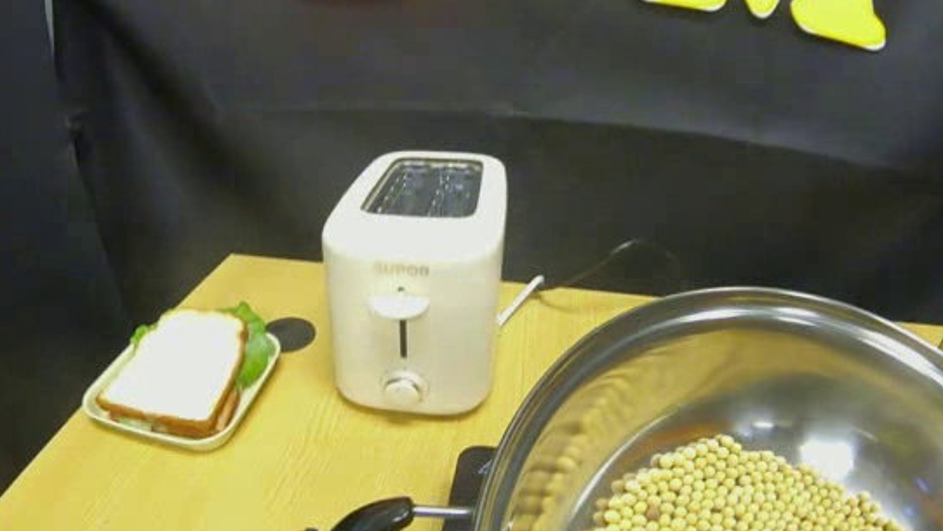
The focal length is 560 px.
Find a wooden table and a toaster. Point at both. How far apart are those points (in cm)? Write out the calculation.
Wooden table: at (100, 519), depth ≈ 30.1 cm
Toaster: at (416, 279), depth ≈ 34.2 cm
Difference in the image plane ≈ 28.0 cm
Depth difference = 34.2 − 30.1 = 4.1 cm
Straight-line distance = √(difference in the image plane² + depth difference²) = √(28.0² + 4.1²) = 28.3 cm
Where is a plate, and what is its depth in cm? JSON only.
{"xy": [190, 437], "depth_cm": 36.7}
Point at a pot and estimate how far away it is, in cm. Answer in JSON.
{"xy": [795, 432], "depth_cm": 20.7}
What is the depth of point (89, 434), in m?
0.37
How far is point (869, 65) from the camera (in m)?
0.47
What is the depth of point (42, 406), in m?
0.60
